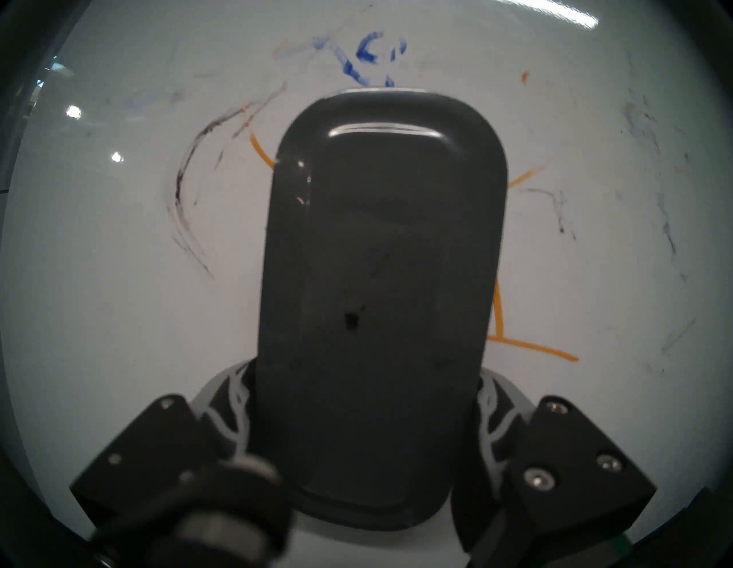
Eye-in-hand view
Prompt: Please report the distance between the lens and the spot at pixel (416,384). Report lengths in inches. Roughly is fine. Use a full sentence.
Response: From where the picture was taken, the spot at pixel (416,384) is about 3 in away.

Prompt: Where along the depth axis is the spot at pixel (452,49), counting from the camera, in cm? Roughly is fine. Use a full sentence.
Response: The camera is separated from the spot at pixel (452,49) by 9 cm.

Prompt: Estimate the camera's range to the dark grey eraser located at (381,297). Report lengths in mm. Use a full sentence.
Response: From where the picture was taken, the dark grey eraser located at (381,297) is about 83 mm away.

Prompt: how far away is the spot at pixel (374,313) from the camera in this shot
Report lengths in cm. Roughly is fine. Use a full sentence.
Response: In this image, the depth of the spot at pixel (374,313) is roughly 8 cm.

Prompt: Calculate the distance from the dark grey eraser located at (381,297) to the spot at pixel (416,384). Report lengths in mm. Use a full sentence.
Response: The Euclidean distance from the dark grey eraser located at (381,297) to the spot at pixel (416,384) measures 29 mm.

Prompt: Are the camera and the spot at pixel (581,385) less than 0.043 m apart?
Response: no

